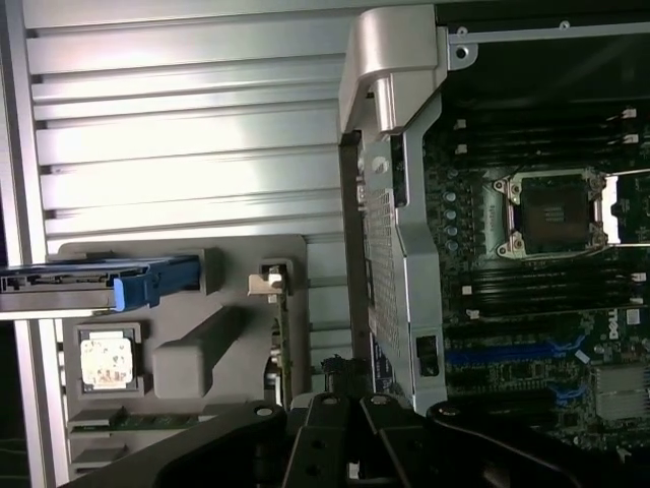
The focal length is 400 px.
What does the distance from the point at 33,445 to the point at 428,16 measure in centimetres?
46.4

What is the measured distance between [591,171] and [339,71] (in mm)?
234

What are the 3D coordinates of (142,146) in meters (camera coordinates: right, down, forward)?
(-0.162, -0.091, 0.355)

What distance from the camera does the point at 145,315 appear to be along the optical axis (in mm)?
354

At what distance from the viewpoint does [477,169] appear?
33.9 cm

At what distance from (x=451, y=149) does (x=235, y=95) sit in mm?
194

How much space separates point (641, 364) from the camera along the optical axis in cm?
34.4

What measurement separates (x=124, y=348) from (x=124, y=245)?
0.089 m

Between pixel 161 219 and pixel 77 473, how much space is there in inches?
8.94

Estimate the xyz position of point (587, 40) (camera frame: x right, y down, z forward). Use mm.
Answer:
(132, -105, 198)

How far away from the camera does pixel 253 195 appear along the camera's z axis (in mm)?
358

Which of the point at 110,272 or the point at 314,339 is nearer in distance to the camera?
the point at 110,272

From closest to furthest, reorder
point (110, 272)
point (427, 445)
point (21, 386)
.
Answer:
point (427, 445) → point (110, 272) → point (21, 386)

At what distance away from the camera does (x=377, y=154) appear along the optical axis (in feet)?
0.673

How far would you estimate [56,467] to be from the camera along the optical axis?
1.198ft

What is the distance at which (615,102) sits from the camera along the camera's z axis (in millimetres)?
334

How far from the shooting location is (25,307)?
204 mm

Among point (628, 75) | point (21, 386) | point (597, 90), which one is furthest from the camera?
point (21, 386)

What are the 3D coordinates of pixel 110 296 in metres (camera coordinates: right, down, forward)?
(-0.110, 0.024, 0.204)

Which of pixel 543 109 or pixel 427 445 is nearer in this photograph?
pixel 427 445

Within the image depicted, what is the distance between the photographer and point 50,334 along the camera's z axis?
359 mm

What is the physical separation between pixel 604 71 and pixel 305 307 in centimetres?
28.4

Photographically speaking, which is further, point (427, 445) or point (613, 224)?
point (613, 224)
